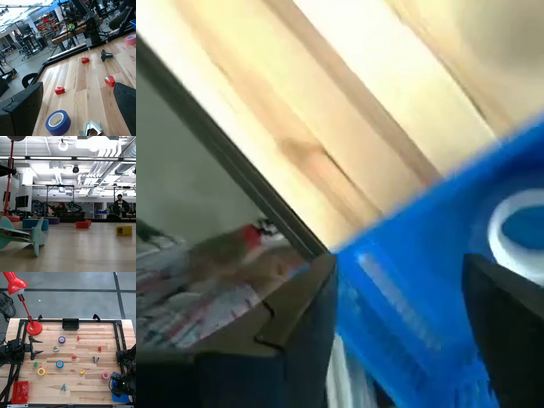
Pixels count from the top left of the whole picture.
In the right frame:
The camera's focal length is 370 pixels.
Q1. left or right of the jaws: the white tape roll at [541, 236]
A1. right

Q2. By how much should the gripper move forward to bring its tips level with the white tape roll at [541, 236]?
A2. 7.7 centimetres

